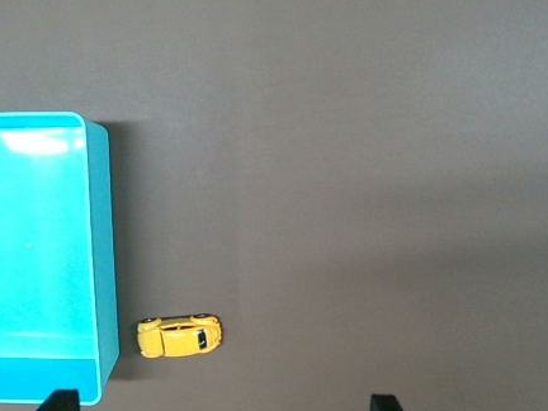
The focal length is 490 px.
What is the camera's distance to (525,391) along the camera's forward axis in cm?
63.7

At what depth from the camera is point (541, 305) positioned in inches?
24.57

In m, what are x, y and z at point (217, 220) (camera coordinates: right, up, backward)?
(-0.070, -0.019, -0.606)

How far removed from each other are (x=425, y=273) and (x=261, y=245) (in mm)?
208

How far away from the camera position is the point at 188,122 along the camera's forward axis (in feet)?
1.94

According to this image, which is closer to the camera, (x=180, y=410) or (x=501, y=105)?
(x=501, y=105)

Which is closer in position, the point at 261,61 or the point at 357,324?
the point at 261,61

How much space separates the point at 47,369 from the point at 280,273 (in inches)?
12.47

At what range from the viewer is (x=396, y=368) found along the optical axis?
2.070 ft

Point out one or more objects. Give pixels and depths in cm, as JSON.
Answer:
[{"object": "bin", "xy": [100, 244], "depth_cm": 54.3}]

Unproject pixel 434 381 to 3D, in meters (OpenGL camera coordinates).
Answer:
(0.209, -0.229, -0.634)

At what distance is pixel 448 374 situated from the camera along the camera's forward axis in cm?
63.3

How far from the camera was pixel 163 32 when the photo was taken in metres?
0.58

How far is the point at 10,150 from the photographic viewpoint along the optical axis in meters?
0.59

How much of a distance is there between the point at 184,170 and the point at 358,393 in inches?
14.37

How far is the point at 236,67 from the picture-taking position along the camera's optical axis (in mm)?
586

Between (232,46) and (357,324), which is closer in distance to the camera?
(232,46)

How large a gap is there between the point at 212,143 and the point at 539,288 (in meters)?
0.45
